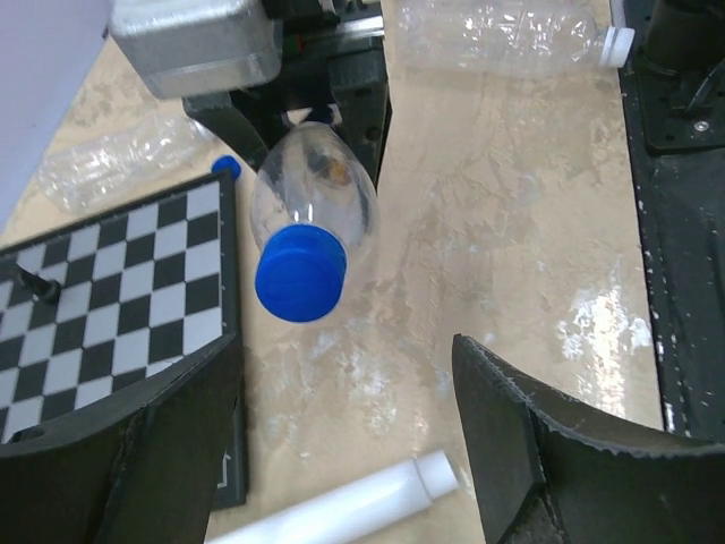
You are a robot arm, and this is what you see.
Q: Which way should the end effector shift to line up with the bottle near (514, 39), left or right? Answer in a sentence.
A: Relative to the gripper, the bottle near (514, 39) is on the right.
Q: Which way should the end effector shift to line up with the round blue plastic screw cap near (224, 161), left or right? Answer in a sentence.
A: Relative to the gripper, the round blue plastic screw cap near (224, 161) is on the left.
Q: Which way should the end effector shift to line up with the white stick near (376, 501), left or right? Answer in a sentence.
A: Relative to the gripper, the white stick near (376, 501) is on the right.
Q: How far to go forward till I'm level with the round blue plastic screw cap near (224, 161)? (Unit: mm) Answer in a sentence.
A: The remaining forward travel before the fingers are even with the round blue plastic screw cap near (224, 161) is 323 millimeters.
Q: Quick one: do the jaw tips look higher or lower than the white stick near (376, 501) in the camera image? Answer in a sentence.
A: In the camera image, the jaw tips appear higher than the white stick near (376, 501).
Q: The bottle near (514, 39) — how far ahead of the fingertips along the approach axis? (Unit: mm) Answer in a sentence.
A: Measured along the approach axis, the fingertips are short of the bottle near (514, 39) by 346 millimeters.
